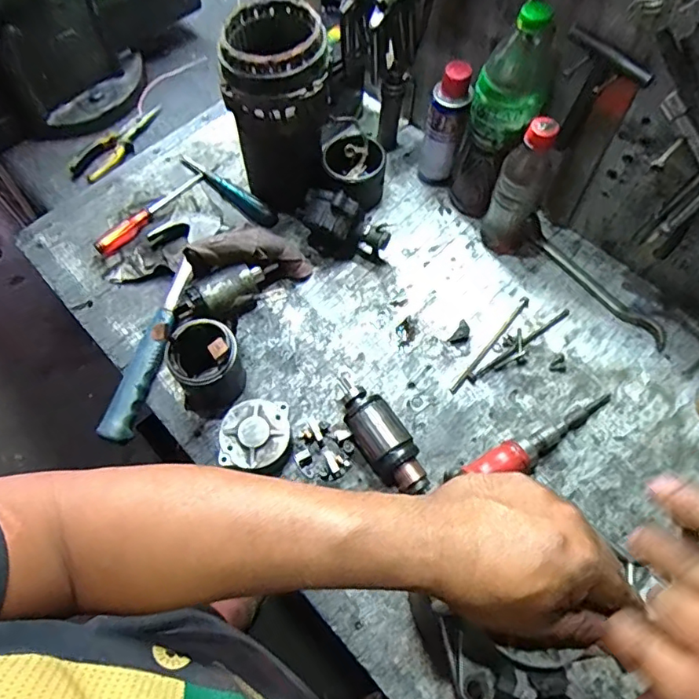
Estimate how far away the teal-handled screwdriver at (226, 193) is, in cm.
78.8
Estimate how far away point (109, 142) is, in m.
0.87
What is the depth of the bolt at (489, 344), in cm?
66.5
